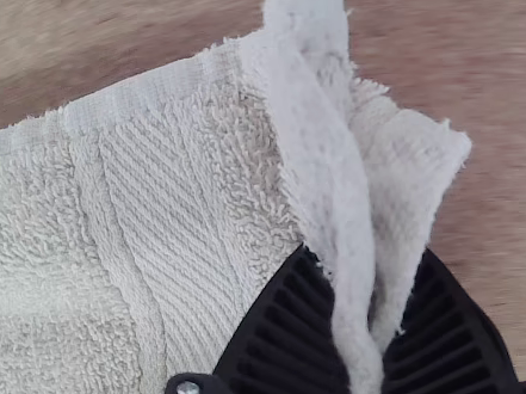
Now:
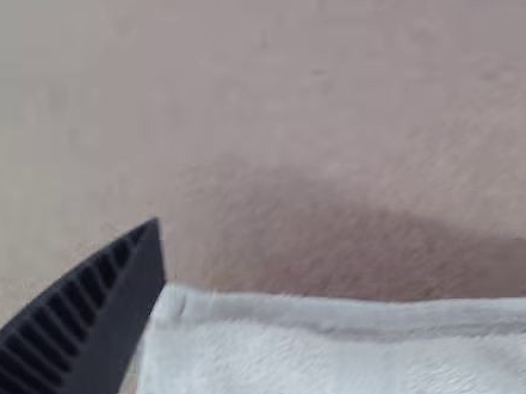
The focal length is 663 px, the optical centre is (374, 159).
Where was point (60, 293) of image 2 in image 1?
on the gripper
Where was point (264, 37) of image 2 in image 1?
out of view
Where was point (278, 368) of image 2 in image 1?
out of view
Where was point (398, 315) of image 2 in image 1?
out of view
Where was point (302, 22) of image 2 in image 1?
out of view
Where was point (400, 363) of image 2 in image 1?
out of view
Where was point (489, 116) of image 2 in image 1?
out of view
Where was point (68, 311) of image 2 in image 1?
on the gripper
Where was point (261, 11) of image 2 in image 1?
out of view
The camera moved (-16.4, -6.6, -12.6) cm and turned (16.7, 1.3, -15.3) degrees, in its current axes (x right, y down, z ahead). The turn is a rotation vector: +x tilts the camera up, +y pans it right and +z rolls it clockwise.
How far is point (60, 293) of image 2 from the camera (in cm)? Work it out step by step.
Match in image 1: it moves with the camera, so can't triangulate
Depth ≈ 10.2 cm
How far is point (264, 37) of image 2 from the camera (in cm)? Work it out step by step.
Match in image 1: out of view, so can't triangulate
Depth ≈ 29.4 cm
